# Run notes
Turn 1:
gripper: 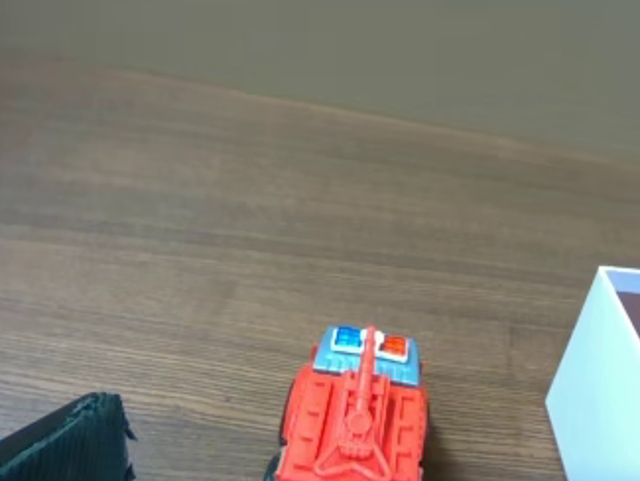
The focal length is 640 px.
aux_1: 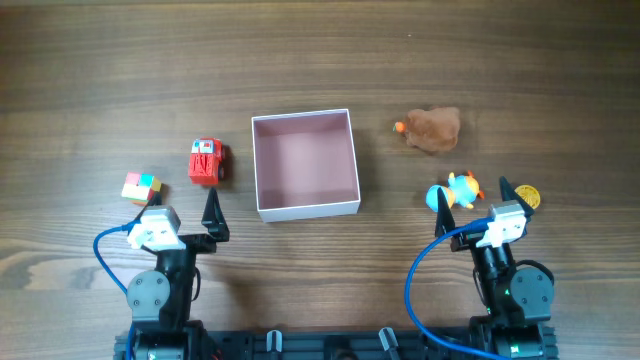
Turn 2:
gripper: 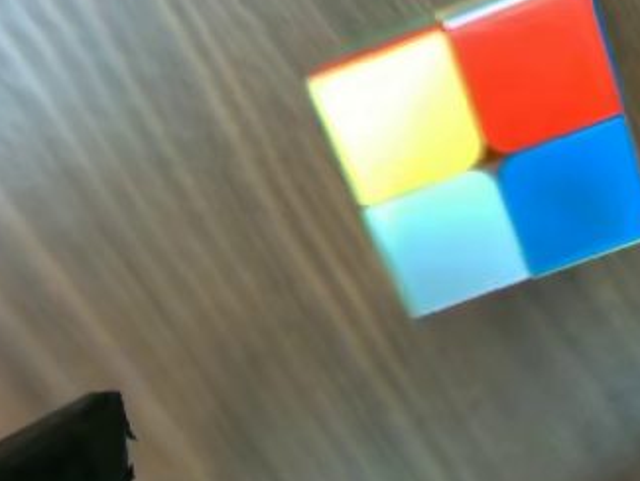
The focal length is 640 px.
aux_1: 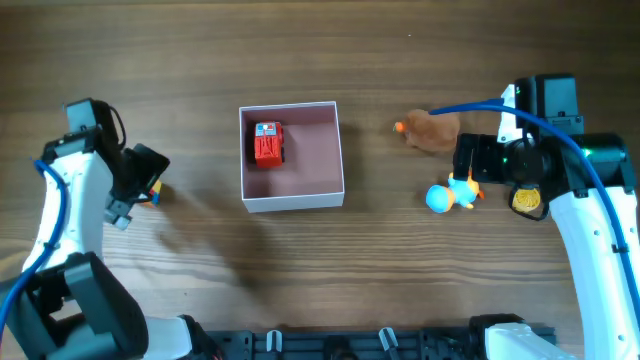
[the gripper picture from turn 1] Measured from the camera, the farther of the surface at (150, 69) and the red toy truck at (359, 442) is the surface at (150, 69).
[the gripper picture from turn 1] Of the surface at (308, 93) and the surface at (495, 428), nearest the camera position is the surface at (495, 428).
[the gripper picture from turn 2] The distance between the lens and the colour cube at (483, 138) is 0.109 m.
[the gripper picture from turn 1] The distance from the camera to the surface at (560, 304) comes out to 0.395 m.
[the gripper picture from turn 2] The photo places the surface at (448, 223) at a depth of 0.116 m.
